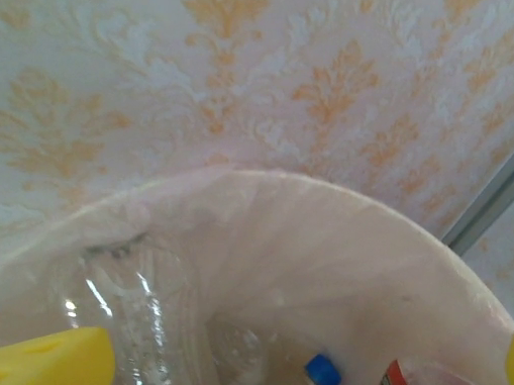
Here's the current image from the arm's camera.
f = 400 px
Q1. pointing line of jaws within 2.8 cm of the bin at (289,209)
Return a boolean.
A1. False

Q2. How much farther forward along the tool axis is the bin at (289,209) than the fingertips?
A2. Roughly 15.0 cm.

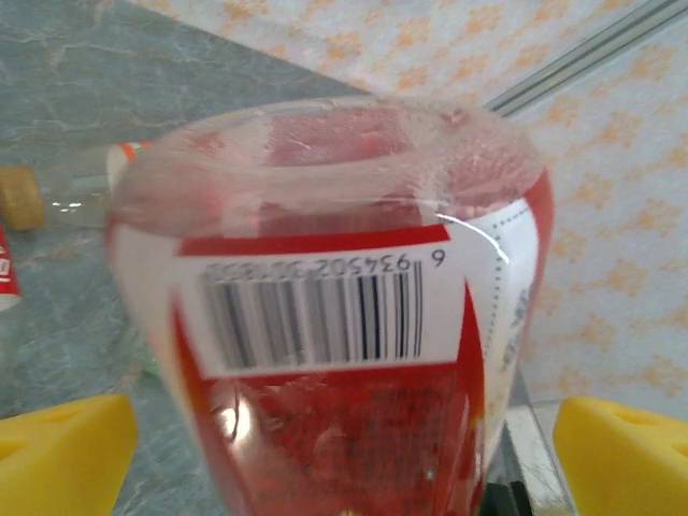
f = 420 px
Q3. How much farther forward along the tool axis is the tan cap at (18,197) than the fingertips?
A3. Roughly 17.0 cm.

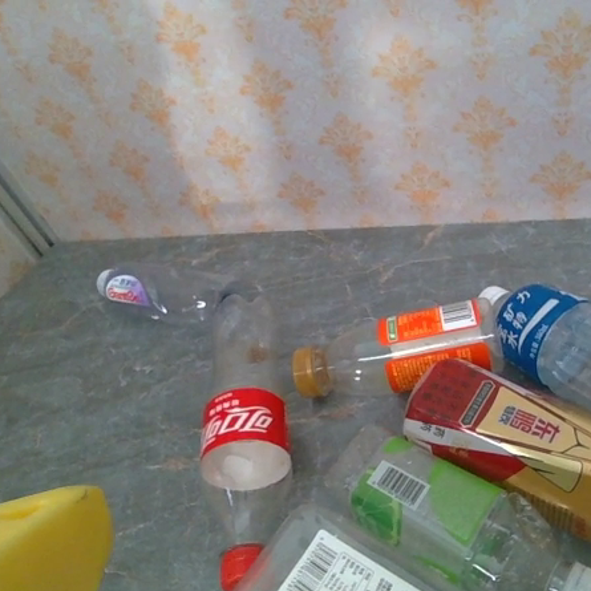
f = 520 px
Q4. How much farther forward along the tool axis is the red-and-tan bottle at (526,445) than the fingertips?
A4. Roughly 15.9 cm.

